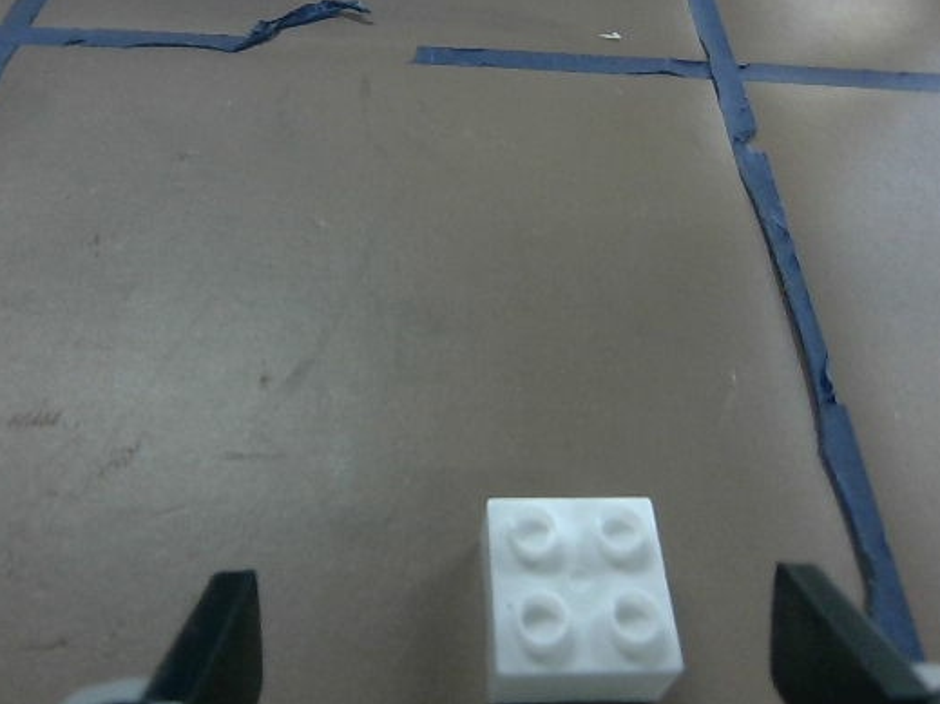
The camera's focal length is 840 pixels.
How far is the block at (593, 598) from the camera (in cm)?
14.9
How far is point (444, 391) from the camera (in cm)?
19.8
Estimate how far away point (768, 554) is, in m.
0.176
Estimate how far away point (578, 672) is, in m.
0.137
